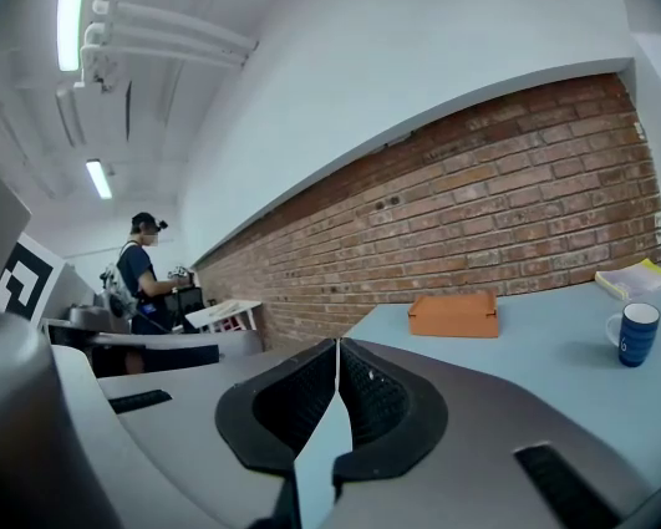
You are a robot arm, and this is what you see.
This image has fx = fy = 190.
Work out how far the surface at (281,269) is from the camera's viewpoint. Measure in centimeters. No need to be exact. Don't use digits. one hundred thirty-four centimetres
Which has more distance from the camera: the surface at (476,252) or the surface at (370,316)? the surface at (370,316)
Can you tell how far the surface at (321,315) is from the camera (centimeters)? No need to be exact. Don't use digits. one hundred sixteen centimetres
Could you estimate how far the surface at (168,201) is from the camera (centimeters)? No need to be exact. Don't use digits. three hundred fifty-two centimetres
Work out how far the surface at (425,186) is from the camera's viewpoint. Measure in centimeters. No need to be exact. Don't use digits. sixty-two centimetres
In this picture, how far from the camera is the surface at (197,161) (centimeters)? No need to be exact. Don't use digits. two hundred eight centimetres
The surface at (476,252) to the surface at (168,201), how far (centimeters)? No need to be exact. Don't use digits. five hundred forty-four centimetres
